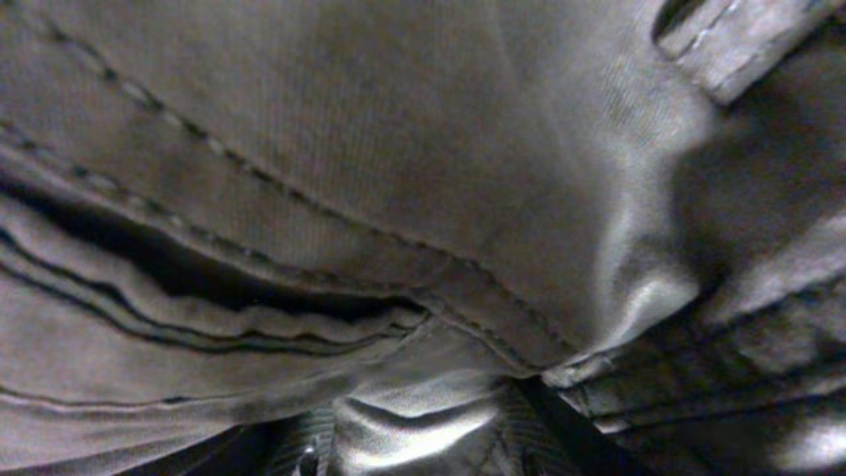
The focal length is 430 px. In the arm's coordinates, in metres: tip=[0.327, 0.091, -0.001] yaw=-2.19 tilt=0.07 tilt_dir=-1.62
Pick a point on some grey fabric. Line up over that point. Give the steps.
Grey fabric: at (368, 204)
Going straight down, the gripper lands at: (418, 394)
Offset right in the image: about -0.008 m
Offset up in the image: about 0.048 m
Image right, in the arm's axes = (cos(yaw), sin(yaw)) = (cos(-2.19), sin(-2.19)) = (-0.580, -0.814)
Image up, in the arm's axes = (-sin(yaw), cos(yaw)) = (0.814, -0.580)
Move = offset right * image right + offset up * image up = -0.008 * (-0.580, -0.814) + 0.048 * (0.814, -0.580) = (0.044, -0.021) m
New position = tip + move = (0.327, 0.091) + (0.044, -0.021) = (0.371, 0.070) m
Distance to move = sqrt(0.044^2 + (-0.021)^2) = 0.049 m
Lined up before moving (within 0.02 m)? 0.049 >= 0.02, so no
